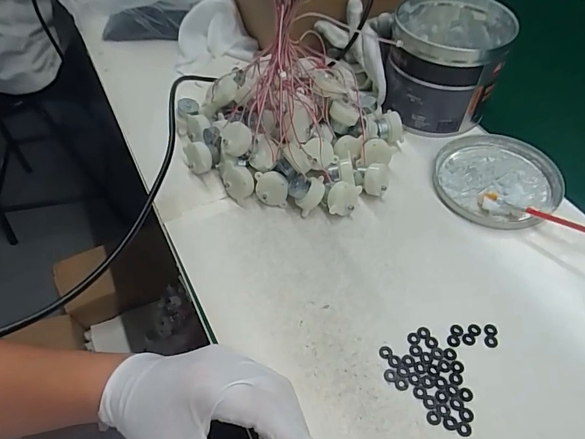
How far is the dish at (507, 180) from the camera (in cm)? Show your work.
Endpoints: (432, 183), (565, 183)
Real size ≈ 14.3 cm
Size in the image = 565 - 432 = 133 px
Focal length ≈ 400 px
Distance = focal length × real size / size in the image = 400 × 14.3 / 133 = 43.0 cm
